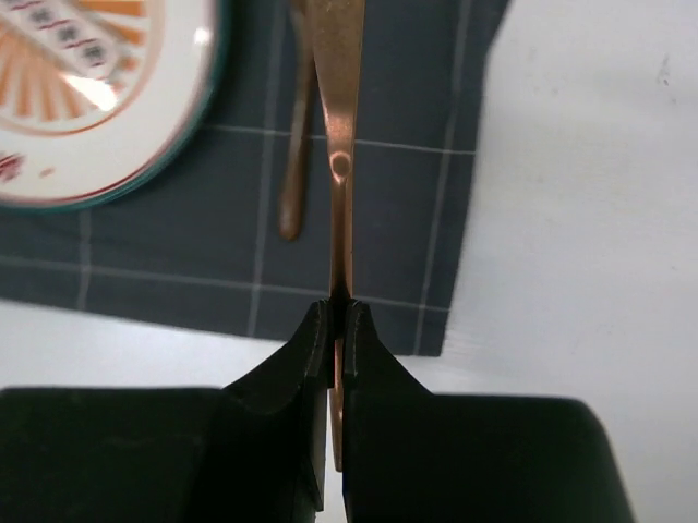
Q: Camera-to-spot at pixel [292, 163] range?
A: 23.0 cm
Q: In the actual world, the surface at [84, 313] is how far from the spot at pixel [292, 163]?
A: 15.1 cm
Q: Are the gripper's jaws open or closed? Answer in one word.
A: Closed
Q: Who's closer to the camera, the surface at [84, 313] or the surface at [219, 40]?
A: the surface at [219, 40]
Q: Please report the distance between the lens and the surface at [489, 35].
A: 21.0 cm
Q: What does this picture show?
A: A black gripper holds a copper-coloured utensil by its end above a white table, where a decorated plate and another utensil rest on a dark checked cloth.
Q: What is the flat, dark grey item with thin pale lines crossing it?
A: A cloth placemat or napkin
